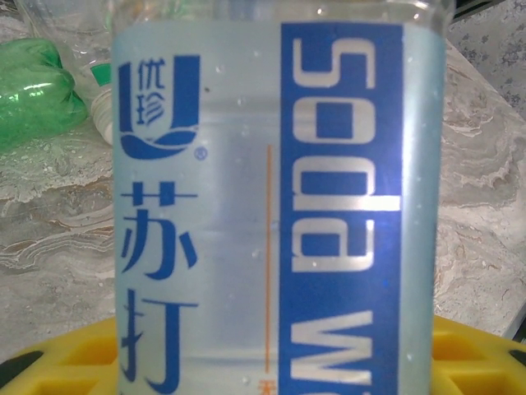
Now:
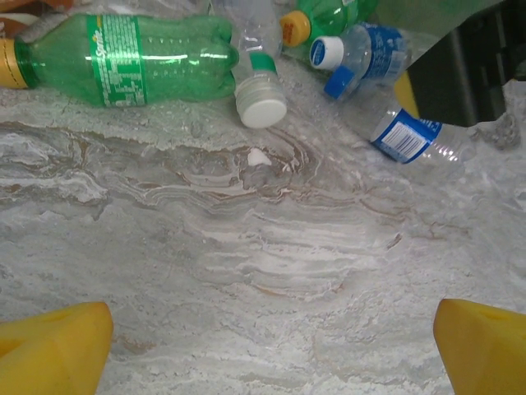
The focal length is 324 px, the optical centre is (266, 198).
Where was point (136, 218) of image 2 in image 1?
[13, 287]
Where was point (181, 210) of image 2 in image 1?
[65, 260]
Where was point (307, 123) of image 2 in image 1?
hidden
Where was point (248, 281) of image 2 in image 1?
hidden
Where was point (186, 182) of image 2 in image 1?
[65, 227]
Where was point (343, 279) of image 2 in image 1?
hidden
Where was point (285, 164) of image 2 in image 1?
hidden
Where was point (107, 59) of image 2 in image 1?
out of view
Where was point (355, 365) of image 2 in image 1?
hidden
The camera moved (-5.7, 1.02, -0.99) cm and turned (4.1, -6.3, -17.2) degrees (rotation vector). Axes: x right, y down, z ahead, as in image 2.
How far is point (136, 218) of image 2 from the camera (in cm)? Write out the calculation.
In image 1: (13, 287)
Lens distortion: small
With the camera's turn undone = (13, 287) rotated by (-4.1, 6.3, 17.2) degrees = (46, 235)
Disparity in x = 46 - 136 = -90 px
Pixels from centre = 46 - 266 = -220 px
Depth = (focal length * move right - pixels from centre * move ahead) / disparity = (324 * (-5.7) - (-220) * (-0.99)) / (-90) = (-1846.8 - 217.8) / (-90) = -2064.6 / (-90) = 22.9 cm
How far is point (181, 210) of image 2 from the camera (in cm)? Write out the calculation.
In image 1: (65, 260)
Lens distortion: small
With the camera's turn undone = (65, 260) rotated by (-4.1, 6.3, 17.2) degrees = (97, 225)
Disparity in x = 97 - 181 = -84 px
Pixels from centre = 97 - 266 = -169 px
Depth = (focal length * move right - pixels from centre * move ahead) / disparity = (324 * (-5.7) - (-169) * (-0.99)) / (-84) = (-1846.8 - 167.31) / (-84) = -2014.11 / (-84) = 24.0 cm
